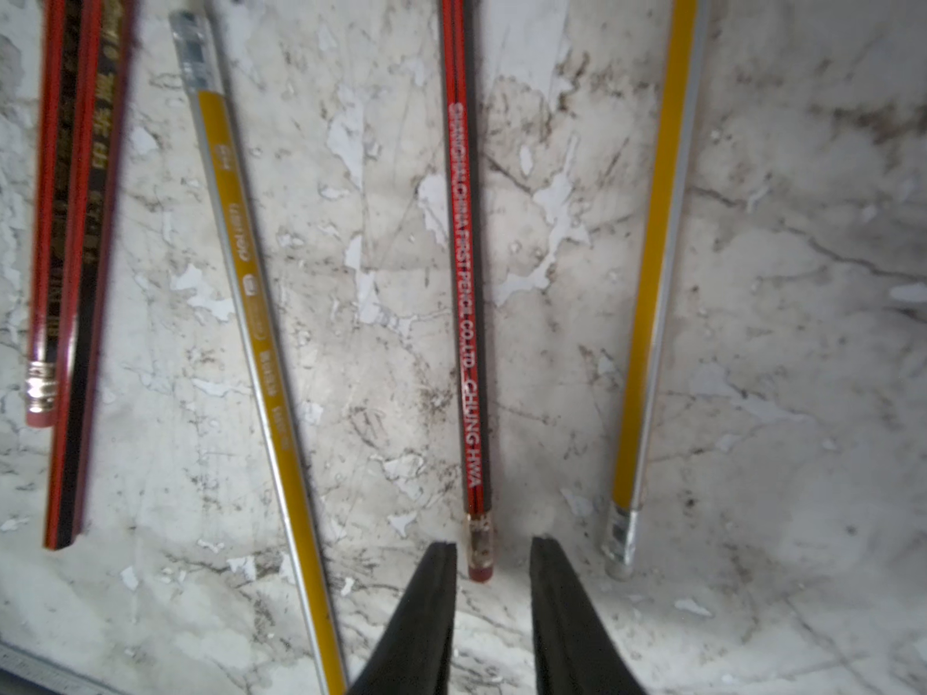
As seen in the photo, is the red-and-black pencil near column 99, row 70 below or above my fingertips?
Above
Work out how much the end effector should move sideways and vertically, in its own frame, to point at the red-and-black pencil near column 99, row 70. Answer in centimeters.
Left: 8.7 centimeters, up: 10.0 centimeters
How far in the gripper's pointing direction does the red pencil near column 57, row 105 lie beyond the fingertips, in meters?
0.040 meters
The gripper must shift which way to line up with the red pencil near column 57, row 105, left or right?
Left
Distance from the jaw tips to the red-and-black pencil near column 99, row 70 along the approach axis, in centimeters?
4.1 centimeters
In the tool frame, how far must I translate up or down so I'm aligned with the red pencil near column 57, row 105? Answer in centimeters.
Up: 9.4 centimeters
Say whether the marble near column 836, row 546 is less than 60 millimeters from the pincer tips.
No
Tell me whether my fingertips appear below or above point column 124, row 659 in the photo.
Above
